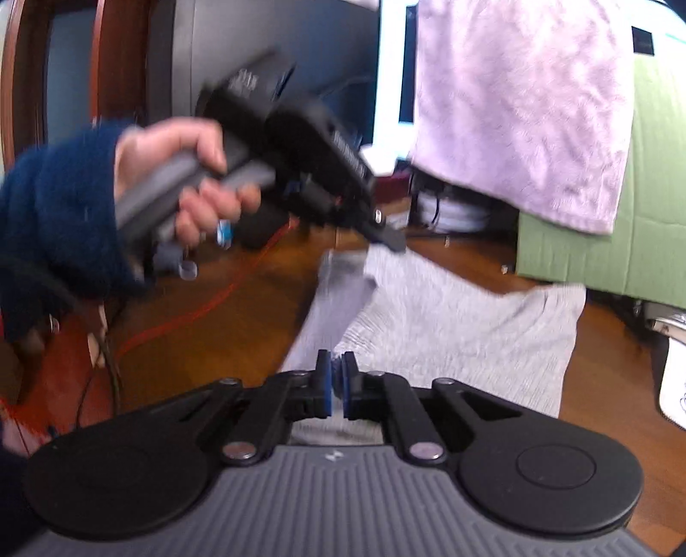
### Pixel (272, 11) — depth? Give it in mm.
Approx. 337 millimetres

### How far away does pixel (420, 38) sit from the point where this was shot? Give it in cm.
Approx. 36.7 centimetres

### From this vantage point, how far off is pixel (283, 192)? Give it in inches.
Approx. 9.4 inches

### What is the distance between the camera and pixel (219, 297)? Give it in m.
Approx. 0.312 metres

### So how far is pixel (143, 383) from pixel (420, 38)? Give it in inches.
Approx. 21.5 inches

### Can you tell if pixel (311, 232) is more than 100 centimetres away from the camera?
No

